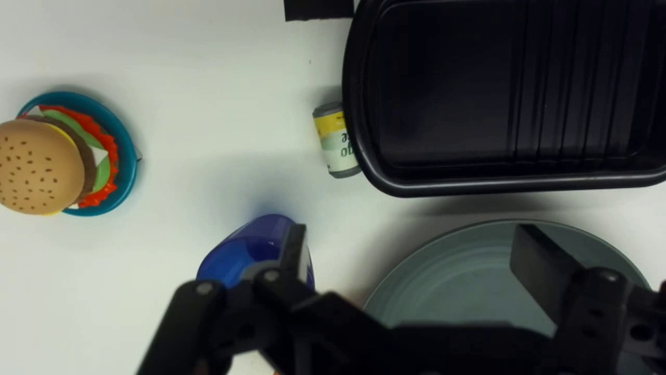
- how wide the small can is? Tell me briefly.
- Around 0.021 metres, I'd say.
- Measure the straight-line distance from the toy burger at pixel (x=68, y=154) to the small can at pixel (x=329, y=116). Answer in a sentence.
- That's roughly 0.175 metres.
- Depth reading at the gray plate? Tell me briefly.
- About 0.333 metres.
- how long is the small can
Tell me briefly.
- Probably 0.054 metres.
